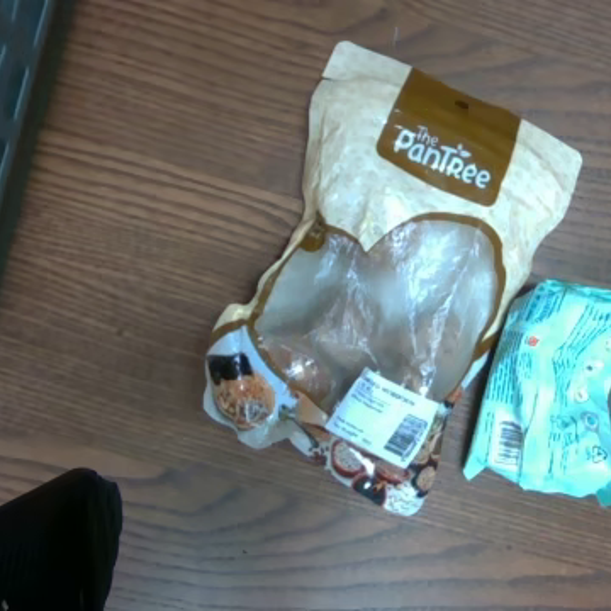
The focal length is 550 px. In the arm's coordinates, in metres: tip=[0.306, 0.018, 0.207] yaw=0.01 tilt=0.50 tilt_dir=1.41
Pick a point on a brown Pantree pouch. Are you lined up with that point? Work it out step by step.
Brown Pantree pouch: pixel (345, 357)
Where the gripper would land: (338, 387)
Error right in the image ≈ 0.003 m
Error up in the image ≈ 0.016 m
Image right, in the arm's axes = (cos(yaw), sin(yaw)) = (cos(0.01), sin(0.01)) = (1.000, 0.010)
Image up, in the arm's axes = (-sin(yaw), cos(yaw)) = (-0.010, 1.000)
Move = error right × image right + error up × image up = 0.003 × (1.000, 0.010) + 0.016 × (-0.010, 1.000) = (0.003, 0.016) m
Target = tip + move = (0.306, 0.018) + (0.003, 0.016) = (0.309, 0.034) m
Length of the move = √(0.003² + 0.016²) = 0.016 m
Lined up (within 0.02 m)? 0.016 < 0.02, so yes
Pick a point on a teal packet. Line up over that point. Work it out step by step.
Teal packet: pixel (579, 325)
Where the gripper would land: (338, 387)
Error right in the image ≈ 0.124 m
Error up in the image ≈ 0.034 m
Image right, in the arm's axes = (cos(yaw), sin(yaw)) = (cos(0.01), sin(0.01)) = (1.000, 0.010)
Image up, in the arm's axes = (-sin(yaw), cos(yaw)) = (-0.010, 1.000)
Move = error right × image right + error up × image up = 0.124 × (1.000, 0.010) + 0.034 × (-0.010, 1.000) = (0.124, 0.035) m
Target = tip + move = (0.306, 0.018) + (0.124, 0.035) = (0.430, 0.053) m
Length of the move = √(0.124² + 0.035²) = 0.129 m
Lined up already (within 0.02 m)? 0.129 ≥ 0.02, so no
